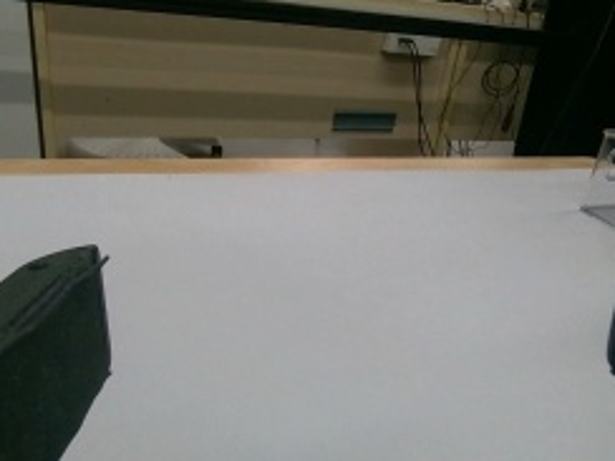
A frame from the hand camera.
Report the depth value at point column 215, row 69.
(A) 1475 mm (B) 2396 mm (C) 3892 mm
A

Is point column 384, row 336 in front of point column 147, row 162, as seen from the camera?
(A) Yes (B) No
A

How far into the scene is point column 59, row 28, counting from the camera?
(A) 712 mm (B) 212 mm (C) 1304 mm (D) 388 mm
C

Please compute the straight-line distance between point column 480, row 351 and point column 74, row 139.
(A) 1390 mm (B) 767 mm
A

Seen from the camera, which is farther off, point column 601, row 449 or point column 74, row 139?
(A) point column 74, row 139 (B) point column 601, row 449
A

